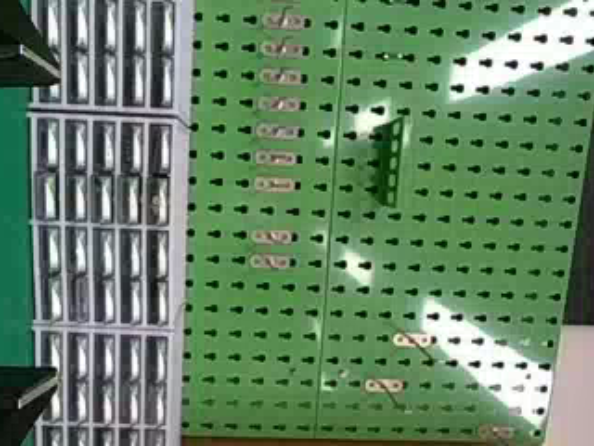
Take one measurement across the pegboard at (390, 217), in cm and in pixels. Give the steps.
Actual size ≈ 76.2 cm
Edges: (191, 211), (575, 223)
Size in the image = √((575 - 191)² + (223 - 211)²) = 384 px
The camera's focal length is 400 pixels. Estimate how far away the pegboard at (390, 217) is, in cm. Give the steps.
Distance from the camera = focal length × actual size / size in the image = 400 × 76.2 / 384 = 79.4 cm
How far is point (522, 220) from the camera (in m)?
0.788
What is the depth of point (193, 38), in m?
0.735
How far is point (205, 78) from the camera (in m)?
0.743
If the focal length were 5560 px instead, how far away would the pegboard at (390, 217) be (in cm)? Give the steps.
Distance from the camera = focal length × actual size / size in the image = 5560 × 76.2 / 384 = 1103.3 cm
